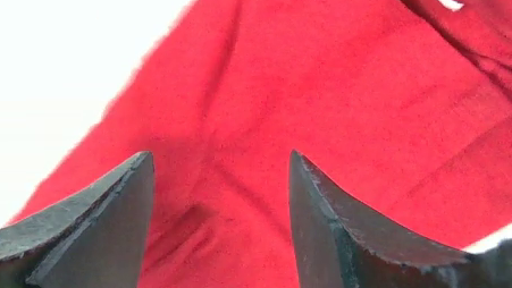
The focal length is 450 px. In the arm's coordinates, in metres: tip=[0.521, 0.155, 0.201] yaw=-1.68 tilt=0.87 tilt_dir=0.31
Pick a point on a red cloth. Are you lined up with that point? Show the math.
Red cloth: at (318, 47)
Going straight down, the gripper lands at: (343, 110)
Gap right in the image ≈ -0.017 m
Gap up in the image ≈ 0.043 m
Image right, in the arm's axes = (cos(yaw), sin(yaw)) = (cos(-1.68), sin(-1.68)) = (-0.109, -0.994)
Image up, in the arm's axes = (-sin(yaw), cos(yaw)) = (0.994, -0.109)
Move = gap right * image right + gap up * image up = -0.017 * (-0.109, -0.994) + 0.043 * (0.994, -0.109) = (0.045, 0.012) m
New position = tip + move = (0.521, 0.155) + (0.045, 0.012) = (0.566, 0.167) m
Distance to move = sqrt(0.045^2 + 0.012^2) = 0.047 m
Lined up (within 0.02 m)? 0.047 >= 0.02, so no
